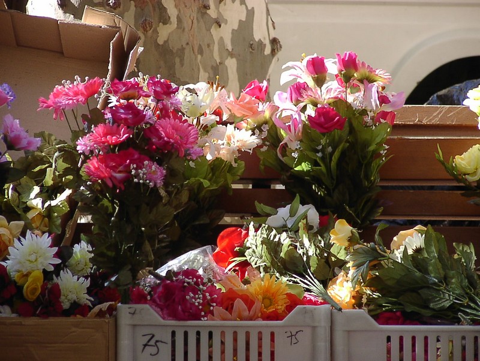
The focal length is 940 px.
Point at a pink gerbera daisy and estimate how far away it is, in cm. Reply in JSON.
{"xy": [103, 138], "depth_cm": 163.2}
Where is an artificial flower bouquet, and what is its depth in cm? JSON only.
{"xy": [153, 164], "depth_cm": 164.6}
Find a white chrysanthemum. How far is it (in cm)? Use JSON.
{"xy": [31, 254], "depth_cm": 158.2}
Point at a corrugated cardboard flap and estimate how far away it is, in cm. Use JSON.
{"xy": [120, 42], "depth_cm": 211.3}
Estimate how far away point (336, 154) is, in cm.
199.2
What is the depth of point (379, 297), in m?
1.63
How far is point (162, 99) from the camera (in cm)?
171.6
